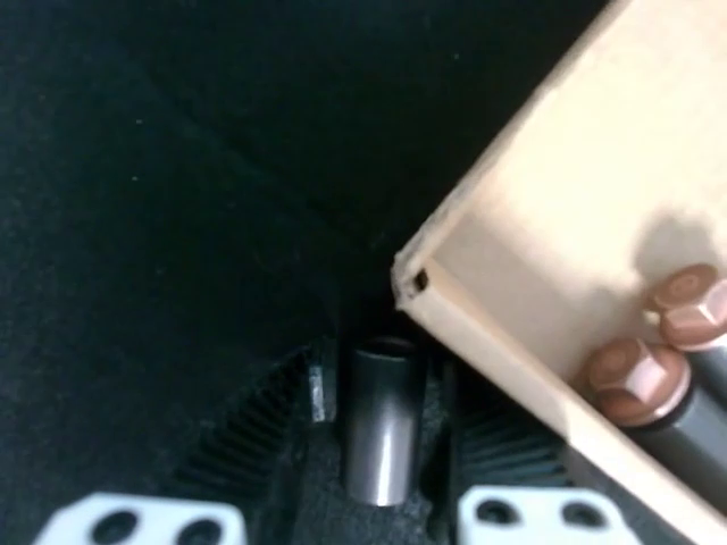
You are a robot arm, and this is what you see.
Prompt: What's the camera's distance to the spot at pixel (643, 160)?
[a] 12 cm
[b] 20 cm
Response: [a] 12 cm

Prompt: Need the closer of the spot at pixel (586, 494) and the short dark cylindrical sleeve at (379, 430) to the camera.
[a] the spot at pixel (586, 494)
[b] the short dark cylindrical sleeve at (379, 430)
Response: [a] the spot at pixel (586, 494)

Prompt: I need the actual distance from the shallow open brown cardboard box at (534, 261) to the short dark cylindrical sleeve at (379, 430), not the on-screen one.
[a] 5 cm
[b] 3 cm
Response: [a] 5 cm

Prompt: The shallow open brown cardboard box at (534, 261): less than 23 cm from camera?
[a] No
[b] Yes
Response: [b] Yes

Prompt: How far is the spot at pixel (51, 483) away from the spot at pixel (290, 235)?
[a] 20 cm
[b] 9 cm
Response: [b] 9 cm

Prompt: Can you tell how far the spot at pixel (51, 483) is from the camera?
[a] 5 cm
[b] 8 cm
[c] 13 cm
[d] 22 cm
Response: [c] 13 cm

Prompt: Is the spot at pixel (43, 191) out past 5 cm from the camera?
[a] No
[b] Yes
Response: [b] Yes

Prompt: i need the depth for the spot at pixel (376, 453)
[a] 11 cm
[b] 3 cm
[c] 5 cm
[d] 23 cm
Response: [a] 11 cm

